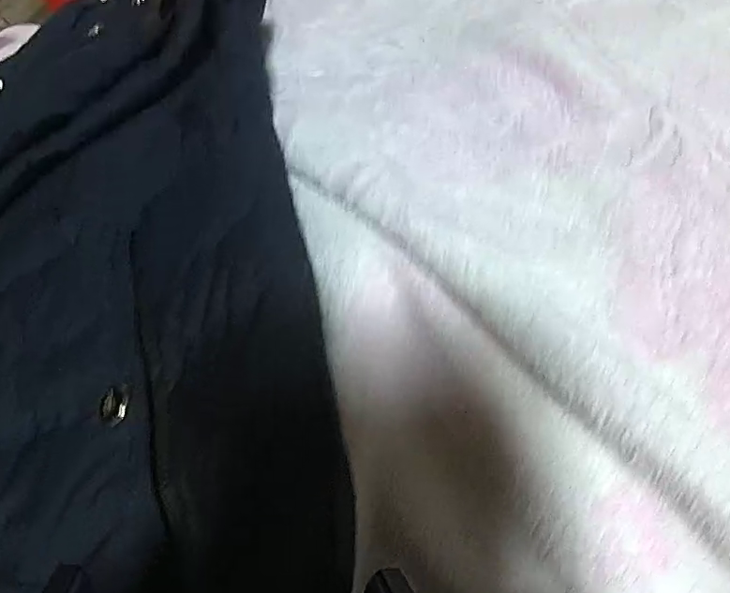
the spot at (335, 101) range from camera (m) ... 0.247
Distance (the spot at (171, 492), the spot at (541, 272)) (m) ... 0.123
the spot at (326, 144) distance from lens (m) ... 0.217
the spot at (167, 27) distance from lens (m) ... 0.280
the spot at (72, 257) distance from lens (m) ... 0.234
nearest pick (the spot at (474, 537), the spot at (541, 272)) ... spot at (474, 537)
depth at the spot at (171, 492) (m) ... 0.150
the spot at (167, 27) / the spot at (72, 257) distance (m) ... 0.142
